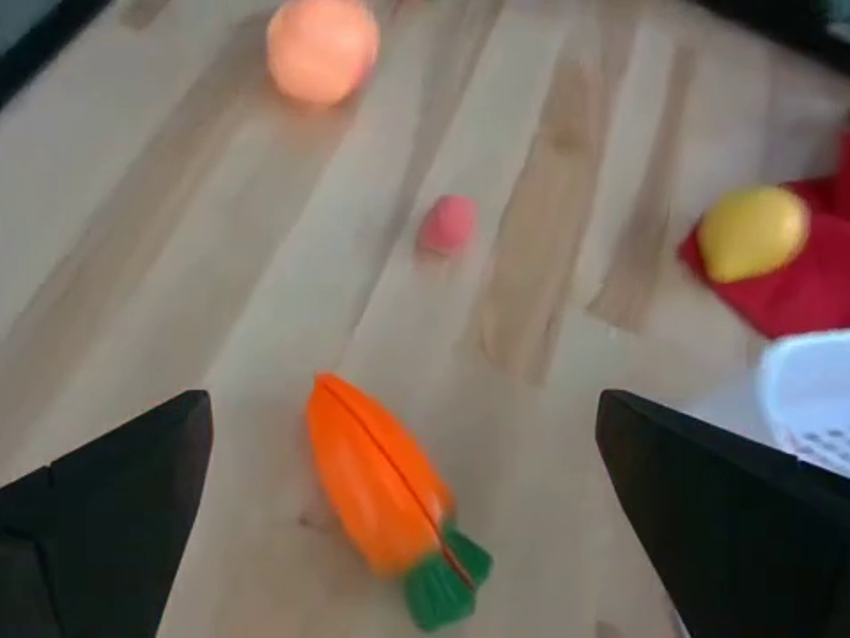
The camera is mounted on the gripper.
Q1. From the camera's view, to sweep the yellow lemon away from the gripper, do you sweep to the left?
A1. no

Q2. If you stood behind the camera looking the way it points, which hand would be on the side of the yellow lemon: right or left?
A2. right

